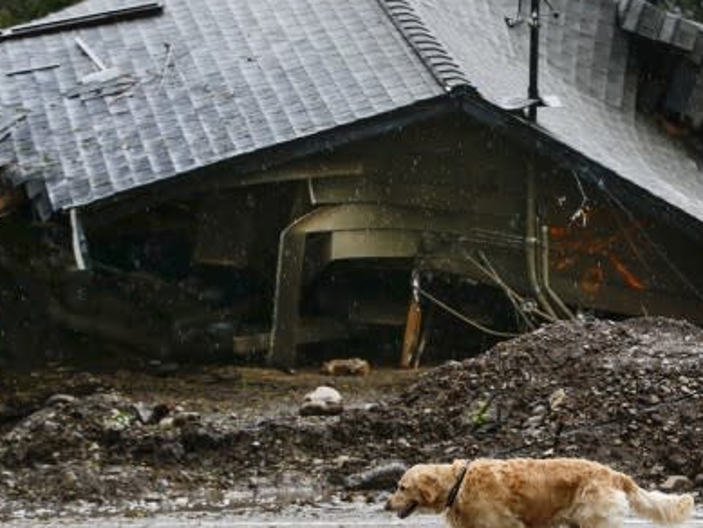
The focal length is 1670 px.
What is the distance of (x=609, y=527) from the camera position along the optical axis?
8645 millimetres

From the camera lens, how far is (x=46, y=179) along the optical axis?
723 inches

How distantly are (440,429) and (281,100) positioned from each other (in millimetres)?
6181

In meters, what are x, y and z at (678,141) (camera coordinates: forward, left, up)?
(24.00, -4.74, 1.77)

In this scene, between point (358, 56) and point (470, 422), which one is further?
point (358, 56)

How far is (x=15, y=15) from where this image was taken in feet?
165

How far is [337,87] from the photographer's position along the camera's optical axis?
19.4m

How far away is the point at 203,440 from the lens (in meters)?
14.5

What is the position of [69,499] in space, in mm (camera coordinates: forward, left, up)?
(13039, 2172, -1824)

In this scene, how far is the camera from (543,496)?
28.5 feet

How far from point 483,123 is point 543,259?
187cm

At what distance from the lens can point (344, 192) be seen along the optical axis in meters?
19.0

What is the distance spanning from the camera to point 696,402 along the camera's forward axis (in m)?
13.9

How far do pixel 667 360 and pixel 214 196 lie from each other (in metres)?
6.55

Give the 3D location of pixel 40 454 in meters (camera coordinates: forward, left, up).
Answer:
(14.25, 2.61, -1.61)

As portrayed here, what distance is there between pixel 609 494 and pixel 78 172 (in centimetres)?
1081

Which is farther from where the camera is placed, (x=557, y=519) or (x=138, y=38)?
(x=138, y=38)

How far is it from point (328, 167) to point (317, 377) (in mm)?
2446

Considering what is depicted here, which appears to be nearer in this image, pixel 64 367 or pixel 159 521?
pixel 159 521

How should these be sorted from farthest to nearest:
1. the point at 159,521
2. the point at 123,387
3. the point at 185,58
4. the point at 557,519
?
the point at 185,58, the point at 123,387, the point at 159,521, the point at 557,519

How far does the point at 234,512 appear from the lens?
12.4m

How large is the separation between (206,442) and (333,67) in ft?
22.4

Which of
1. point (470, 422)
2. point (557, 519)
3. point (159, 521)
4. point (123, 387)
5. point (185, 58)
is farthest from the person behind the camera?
point (185, 58)
